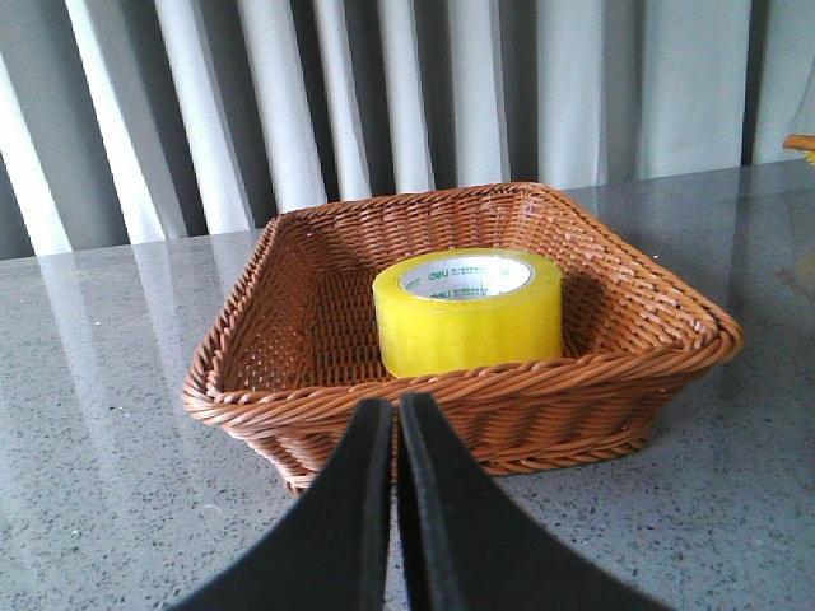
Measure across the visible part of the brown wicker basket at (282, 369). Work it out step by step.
True size ≈ 23.8 cm
Opposite edges: (193, 362), (716, 306)
Apparent size = √((716 - 193)² + (362 - 306)²) = 526 px
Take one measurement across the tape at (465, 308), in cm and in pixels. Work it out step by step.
True size ≈ 10.4 cm
Opposite edges: (377, 320), (561, 296)
Apparent size = √((561 - 377)² + (320 - 296)²) = 186 px
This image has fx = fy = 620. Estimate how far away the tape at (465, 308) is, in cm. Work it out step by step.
Distance from the camera = focal length · true size / apparent size = 620 · 10.4 / 186 = 34.7 cm
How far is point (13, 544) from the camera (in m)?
0.29
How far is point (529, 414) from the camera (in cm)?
26.6
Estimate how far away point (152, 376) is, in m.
0.43
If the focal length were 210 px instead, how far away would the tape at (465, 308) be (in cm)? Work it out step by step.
Distance from the camera = focal length · true size / apparent size = 210 · 10.4 / 186 = 11.7 cm
